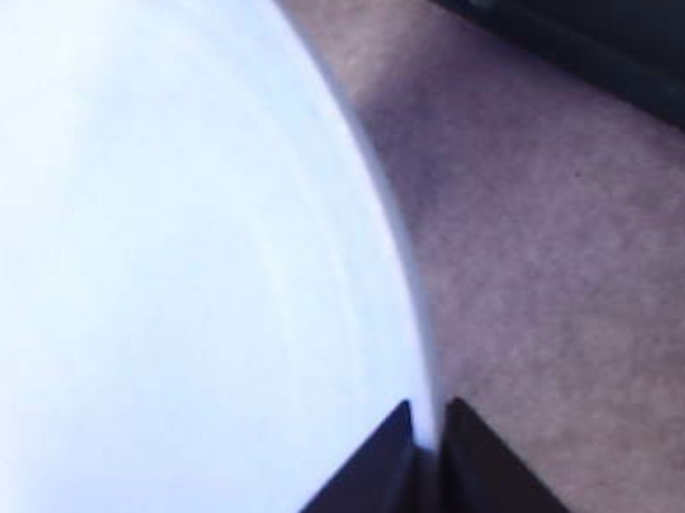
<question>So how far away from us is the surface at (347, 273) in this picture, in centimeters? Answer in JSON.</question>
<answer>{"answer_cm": 13.8}</answer>
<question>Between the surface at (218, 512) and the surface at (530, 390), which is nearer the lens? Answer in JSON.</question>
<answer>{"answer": "surface at (218, 512)"}</answer>
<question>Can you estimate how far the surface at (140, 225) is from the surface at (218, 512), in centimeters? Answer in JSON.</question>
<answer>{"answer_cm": 6.1}</answer>
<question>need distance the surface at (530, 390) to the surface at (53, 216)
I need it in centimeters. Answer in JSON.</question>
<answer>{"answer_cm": 15.9}</answer>
